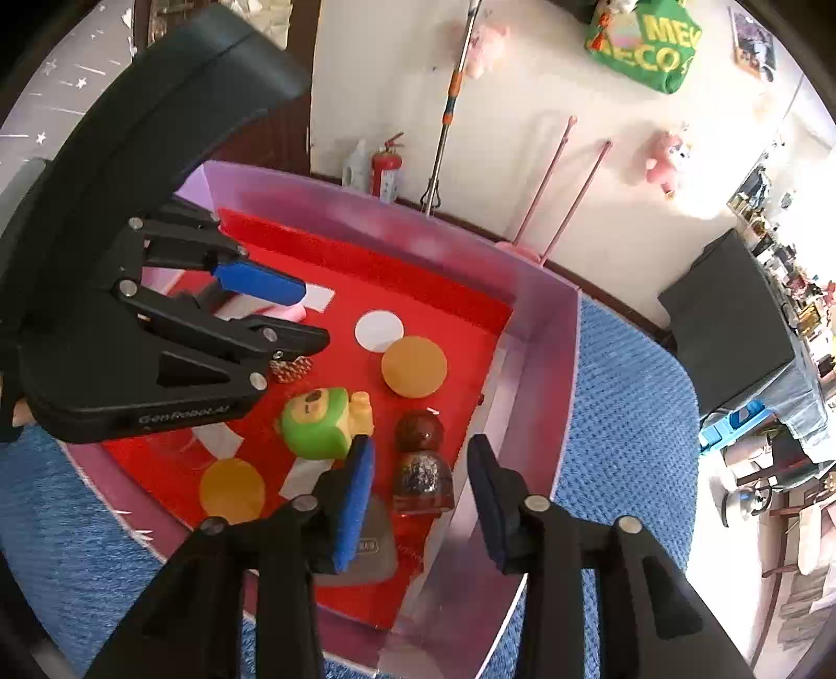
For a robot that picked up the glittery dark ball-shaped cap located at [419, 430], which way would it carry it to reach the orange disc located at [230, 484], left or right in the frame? left
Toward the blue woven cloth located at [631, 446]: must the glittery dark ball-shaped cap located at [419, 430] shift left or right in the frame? right
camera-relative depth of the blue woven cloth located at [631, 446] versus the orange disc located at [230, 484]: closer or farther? farther
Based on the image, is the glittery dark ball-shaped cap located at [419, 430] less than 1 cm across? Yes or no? no
